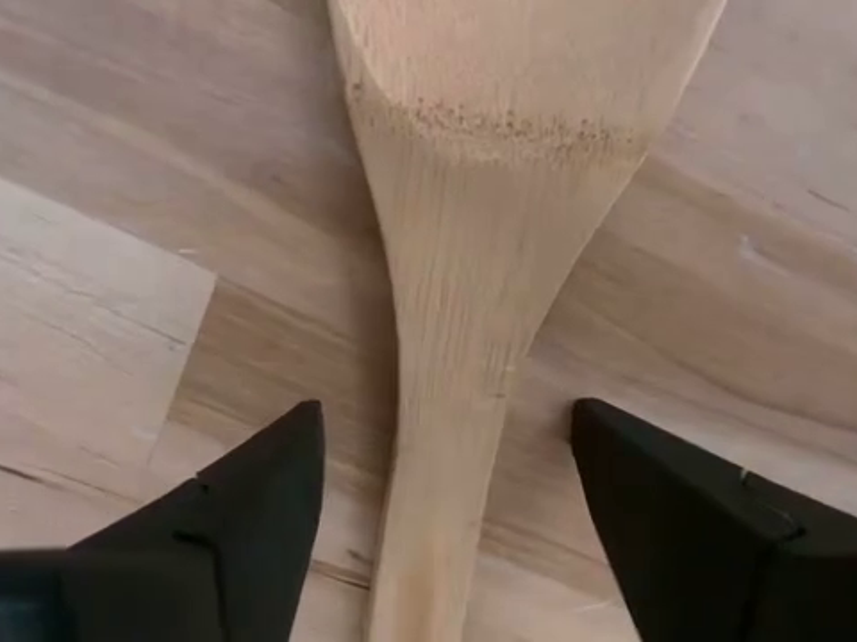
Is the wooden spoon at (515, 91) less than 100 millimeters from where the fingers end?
yes
